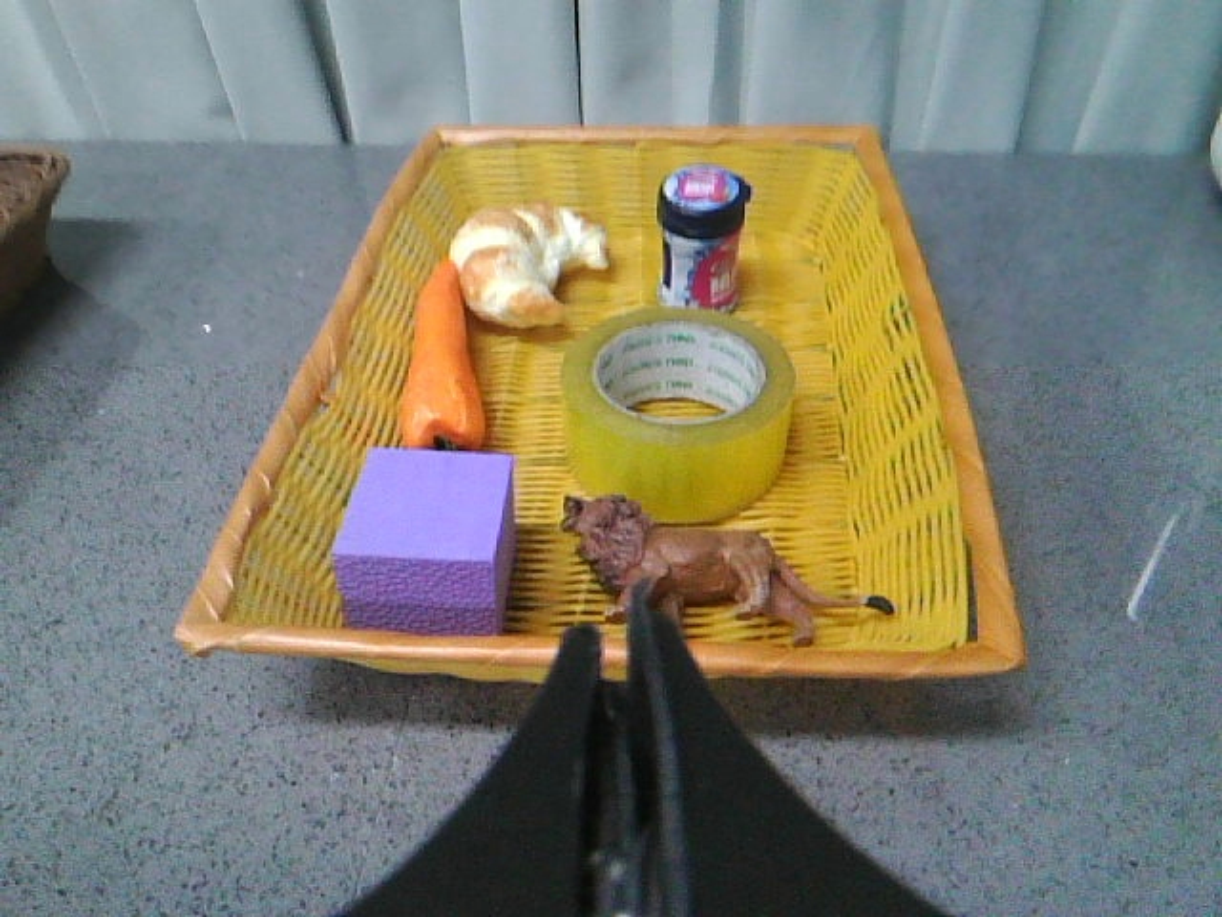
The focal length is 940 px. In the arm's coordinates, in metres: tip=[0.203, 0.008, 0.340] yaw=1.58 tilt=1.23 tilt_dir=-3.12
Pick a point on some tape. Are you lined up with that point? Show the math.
Tape: pixel (694, 469)
Going straight down, the gripper lands: below the image
Offset right in the image ≈ 0.024 m
Offset up in the image ≈ 0.235 m
Image right, in the arm's axes = (cos(yaw), sin(yaw)) = (cos(1.58), sin(1.58)) = (-0.009, 1.000)
Image up, in the arm's axes = (-sin(yaw), cos(yaw)) = (-1.000, -0.009)
Move = offset right × image right + offset up × image up = 0.024 × (-0.009, 1.000) + 0.235 × (-1.000, -0.009) = (-0.235, 0.022) m
Goal = tip + move = (0.203, 0.008) + (-0.235, 0.022) = (-0.032, 0.030) m
Length of the move = √((-0.235)² + 0.022²) = 0.236 m
Lined up (within 0.02 m)? 0.236 ≥ 0.02, so no
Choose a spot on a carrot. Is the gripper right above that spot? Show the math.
Carrot: pixel (440, 405)
Going straight down, the gripper lands: below the image
Offset right in the image ≈ -0.092 m
Offset up in the image ≈ 0.280 m
Image right, in the arm's axes = (cos(yaw), sin(yaw)) = (cos(1.58), sin(1.58)) = (-0.009, 1.000)
Image up, in the arm's axes = (-sin(yaw), cos(yaw)) = (-1.000, -0.009)
Move = offset right × image right + offset up × image up = -0.092 × (-0.009, 1.000) + 0.280 × (-1.000, -0.009) = (-0.279, -0.095) m
Goal = tip + move = (0.203, 0.008) + (-0.279, -0.095) = (-0.076, -0.087) m
Length of the move = √((-0.279)² + (-0.095)²) = 0.295 m
Lined up (within 0.02 m)? 0.295 ≥ 0.02, so no
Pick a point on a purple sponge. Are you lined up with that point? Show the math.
Purple sponge: pixel (426, 539)
Going straight down, the gripper lands: below the image
Offset right in the image ≈ -0.078 m
Offset up in the image ≈ 0.172 m
Image right, in the arm's axes = (cos(yaw), sin(yaw)) = (cos(1.58), sin(1.58)) = (-0.009, 1.000)
Image up, in the arm's axes = (-sin(yaw), cos(yaw)) = (-1.000, -0.009)
Move = offset right × image right + offset up × image up = -0.078 × (-0.009, 1.000) + 0.172 × (-1.000, -0.009) = (-0.171, -0.080) m
Goal = tip + move = (0.203, 0.008) + (-0.171, -0.080) = (0.032, -0.072) m
Length of the move = √((-0.171)² + (-0.080)²) = 0.189 m
Lined up (within 0.02 m)? 0.189 ≥ 0.02, so no
